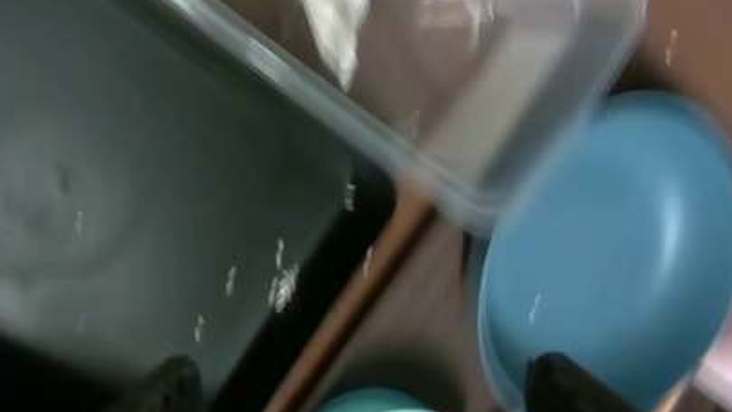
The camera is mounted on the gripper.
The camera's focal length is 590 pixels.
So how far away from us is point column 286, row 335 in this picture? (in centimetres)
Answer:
Estimated at 32.9 cm.
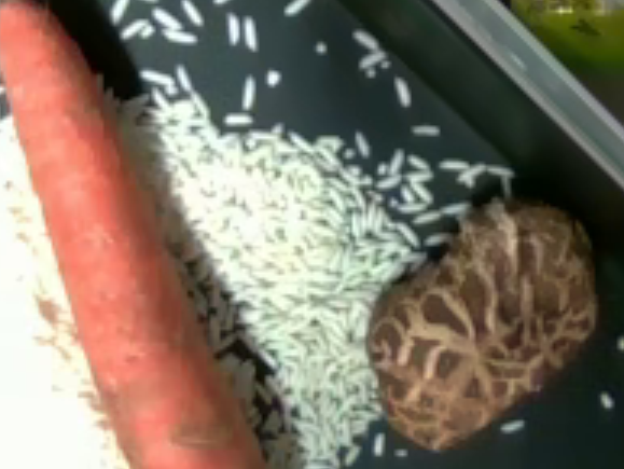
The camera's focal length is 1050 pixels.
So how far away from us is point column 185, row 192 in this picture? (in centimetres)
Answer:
Estimated at 24.7 cm.
